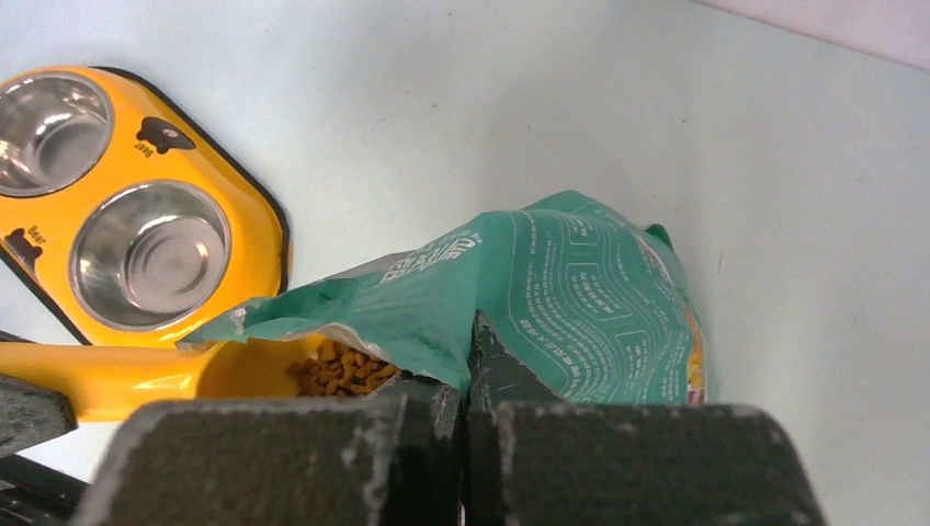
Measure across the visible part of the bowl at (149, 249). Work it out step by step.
Actual size ≈ 13.9 cm
Opposite edges: (90, 315), (209, 196)
Size in the image = sqrt((209 - 90)^2 + (315 - 196)^2) = 168 px
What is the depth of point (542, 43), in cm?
54.1
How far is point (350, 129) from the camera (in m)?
0.501
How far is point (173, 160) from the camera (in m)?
0.436
